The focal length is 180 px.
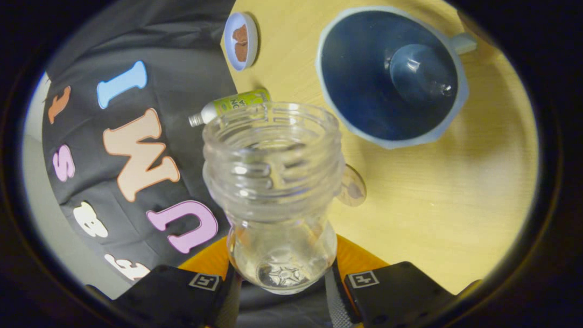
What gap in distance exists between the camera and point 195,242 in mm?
649

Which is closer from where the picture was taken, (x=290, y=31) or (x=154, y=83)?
(x=290, y=31)

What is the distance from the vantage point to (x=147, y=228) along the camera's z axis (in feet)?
1.755

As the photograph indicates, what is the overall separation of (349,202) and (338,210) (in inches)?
2.41

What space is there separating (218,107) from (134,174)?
55.5cm

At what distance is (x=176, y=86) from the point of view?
1.740 ft

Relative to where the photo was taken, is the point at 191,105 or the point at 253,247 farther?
the point at 191,105

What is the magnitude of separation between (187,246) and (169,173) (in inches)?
15.95

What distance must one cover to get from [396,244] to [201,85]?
0.834 metres

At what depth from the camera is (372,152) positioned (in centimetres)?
22.3

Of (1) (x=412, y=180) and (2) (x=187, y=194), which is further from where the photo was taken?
(2) (x=187, y=194)

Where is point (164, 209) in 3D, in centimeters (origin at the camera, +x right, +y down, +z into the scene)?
(-52.7, 22.1, 57.3)

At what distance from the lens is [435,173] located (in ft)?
0.487

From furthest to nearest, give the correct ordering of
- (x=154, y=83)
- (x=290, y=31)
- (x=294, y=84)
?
(x=154, y=83), (x=294, y=84), (x=290, y=31)

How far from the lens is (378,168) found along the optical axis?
0.227 meters

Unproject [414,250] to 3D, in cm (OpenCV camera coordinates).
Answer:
(20.5, 16.3, 20.4)

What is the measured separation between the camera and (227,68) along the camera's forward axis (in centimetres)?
60.4

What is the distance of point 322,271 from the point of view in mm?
85

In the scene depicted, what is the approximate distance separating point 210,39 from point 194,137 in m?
0.521

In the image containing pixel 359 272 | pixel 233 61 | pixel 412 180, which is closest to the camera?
pixel 359 272

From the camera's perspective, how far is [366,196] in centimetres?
27.7

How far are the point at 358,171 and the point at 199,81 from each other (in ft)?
2.262

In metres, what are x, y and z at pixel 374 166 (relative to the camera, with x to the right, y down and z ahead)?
(0.118, 0.004, 0.232)
